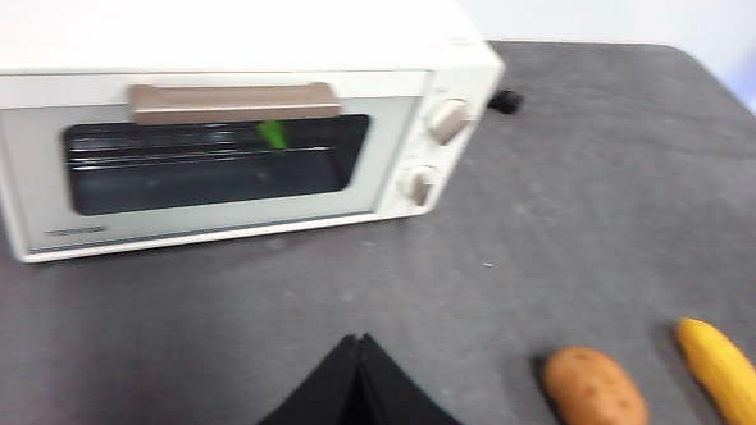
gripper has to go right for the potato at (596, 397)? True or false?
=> True.
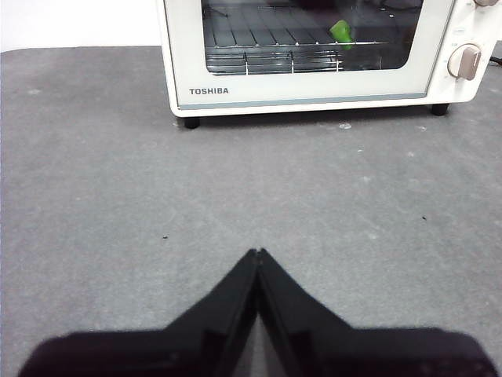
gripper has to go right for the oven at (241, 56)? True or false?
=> False.
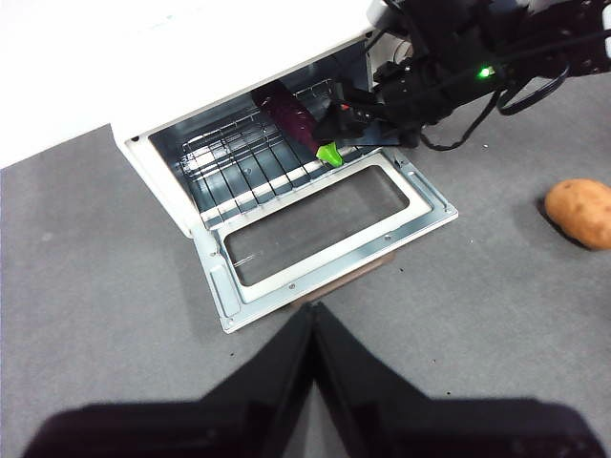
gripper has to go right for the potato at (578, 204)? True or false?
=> True.
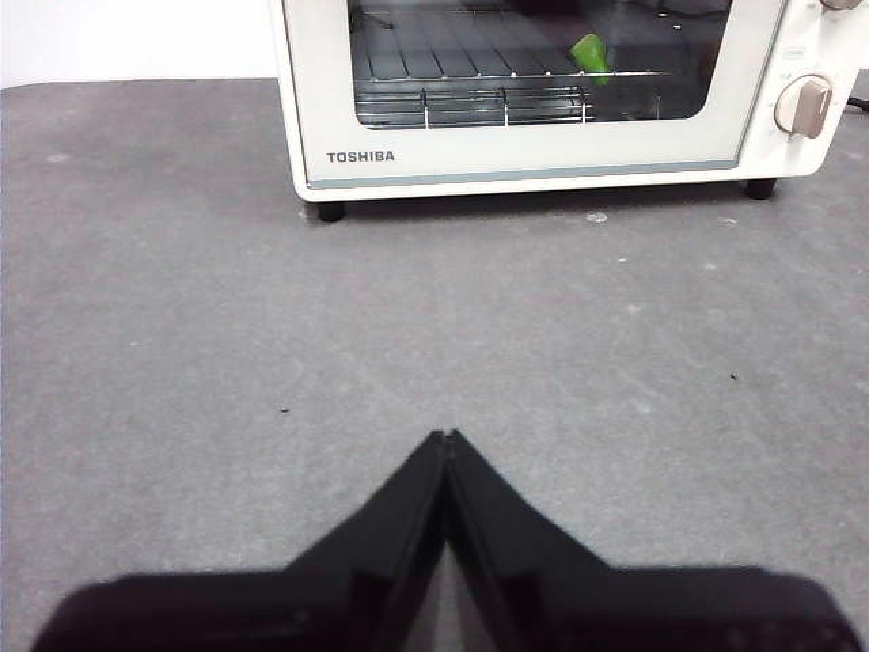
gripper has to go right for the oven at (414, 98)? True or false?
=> False.
